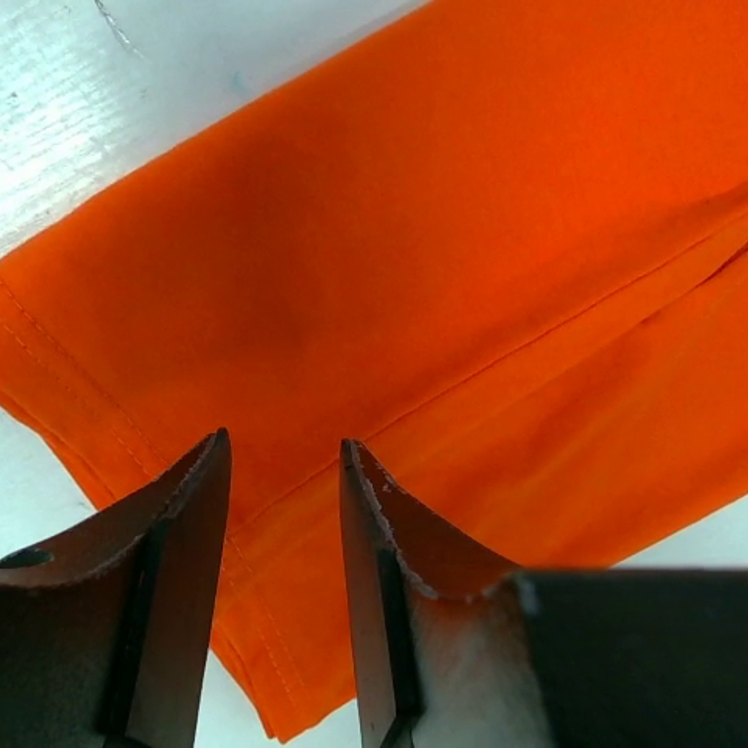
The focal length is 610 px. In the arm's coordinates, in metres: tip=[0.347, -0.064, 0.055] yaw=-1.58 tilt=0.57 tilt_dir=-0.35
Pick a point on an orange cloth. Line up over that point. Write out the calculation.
Orange cloth: pixel (499, 250)
Going straight down, the gripper lands at: (263, 393)
Error right in the picture ≈ 0.072 m
Error up in the picture ≈ 0.042 m
Picture right, in the arm's axes = (cos(yaw), sin(yaw)) = (cos(-1.58), sin(-1.58)) = (-0.009, -1.000)
Picture up, in the arm's axes = (-sin(yaw), cos(yaw)) = (1.000, -0.009)
Move = error right * picture right + error up * picture up = 0.072 * (-0.009, -1.000) + 0.042 * (1.000, -0.009) = (0.041, -0.072) m
New position = tip + move = (0.347, -0.064) + (0.041, -0.072) = (0.388, -0.136) m
Length of the move = sqrt(0.041^2 + (-0.072)^2) = 0.083 m
Lined up already (within 0.02 m)? 0.083 >= 0.02, so no
